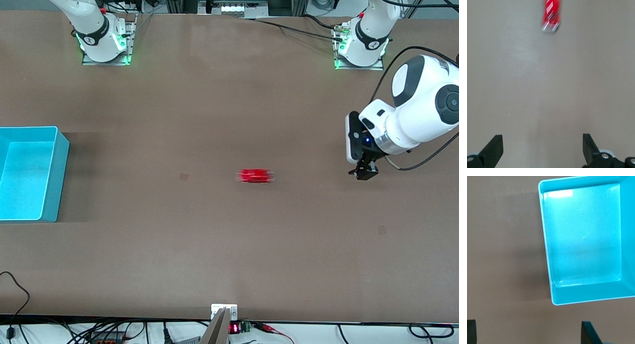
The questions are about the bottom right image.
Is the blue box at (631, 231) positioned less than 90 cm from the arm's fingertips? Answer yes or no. yes
